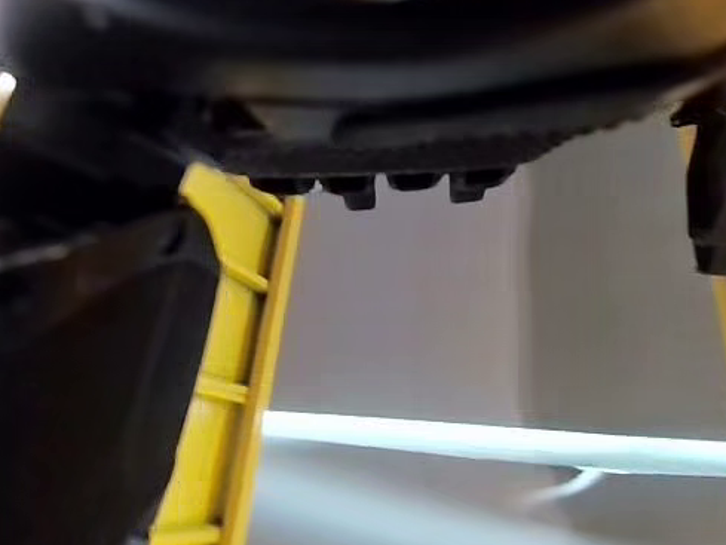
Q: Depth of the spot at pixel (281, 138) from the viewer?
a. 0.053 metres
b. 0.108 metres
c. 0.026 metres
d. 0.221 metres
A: a
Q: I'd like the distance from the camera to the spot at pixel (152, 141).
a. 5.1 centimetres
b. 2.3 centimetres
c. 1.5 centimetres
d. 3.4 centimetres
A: a
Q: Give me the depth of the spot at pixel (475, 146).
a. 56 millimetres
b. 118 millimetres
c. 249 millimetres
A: a
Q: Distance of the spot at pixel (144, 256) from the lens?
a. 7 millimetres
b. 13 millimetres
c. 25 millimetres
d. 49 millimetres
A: d
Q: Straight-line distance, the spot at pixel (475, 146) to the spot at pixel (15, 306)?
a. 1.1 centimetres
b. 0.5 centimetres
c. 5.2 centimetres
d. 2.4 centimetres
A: c
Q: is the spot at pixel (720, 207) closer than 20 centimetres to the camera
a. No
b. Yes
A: b
